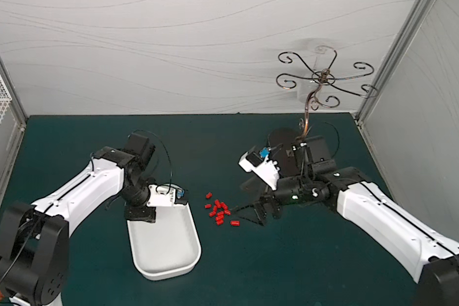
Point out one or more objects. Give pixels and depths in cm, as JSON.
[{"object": "copper wire jewelry stand", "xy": [324, 81], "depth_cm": 88.3}]
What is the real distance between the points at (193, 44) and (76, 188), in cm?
63.9
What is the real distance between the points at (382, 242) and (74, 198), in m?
0.471
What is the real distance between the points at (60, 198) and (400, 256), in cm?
50.0
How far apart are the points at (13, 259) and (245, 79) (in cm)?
91.4
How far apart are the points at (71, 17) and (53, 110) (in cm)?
36.7
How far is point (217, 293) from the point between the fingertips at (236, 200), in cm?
23.6
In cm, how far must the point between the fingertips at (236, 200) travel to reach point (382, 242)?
33.1
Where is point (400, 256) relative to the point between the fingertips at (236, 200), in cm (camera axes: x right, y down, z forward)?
18.4, 3.6, -30.9
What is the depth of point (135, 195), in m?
0.770
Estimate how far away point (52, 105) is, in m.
1.227
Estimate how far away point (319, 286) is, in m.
0.870
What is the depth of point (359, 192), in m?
0.592
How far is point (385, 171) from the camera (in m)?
1.154
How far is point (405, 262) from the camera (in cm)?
49.9
